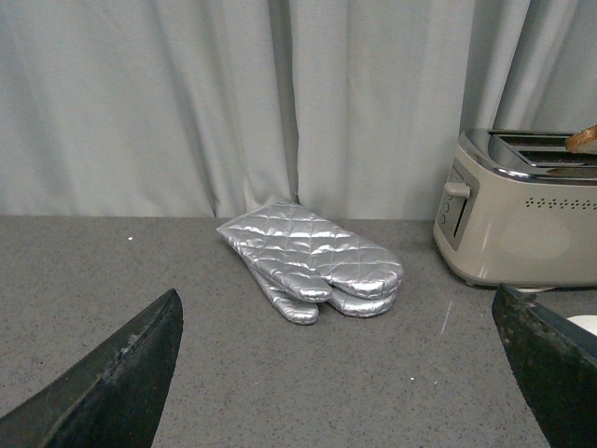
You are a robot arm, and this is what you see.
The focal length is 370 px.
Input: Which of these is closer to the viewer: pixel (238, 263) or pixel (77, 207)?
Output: pixel (238, 263)
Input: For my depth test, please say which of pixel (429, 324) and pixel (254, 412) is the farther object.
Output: pixel (429, 324)
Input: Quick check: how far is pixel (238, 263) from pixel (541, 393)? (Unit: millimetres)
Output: 510 mm
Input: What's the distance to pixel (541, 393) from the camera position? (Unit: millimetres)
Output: 82 mm
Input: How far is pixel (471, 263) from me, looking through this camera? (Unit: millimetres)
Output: 509 mm
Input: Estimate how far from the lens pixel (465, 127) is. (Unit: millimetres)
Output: 614 mm
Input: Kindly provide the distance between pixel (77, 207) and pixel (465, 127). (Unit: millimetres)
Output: 690 mm
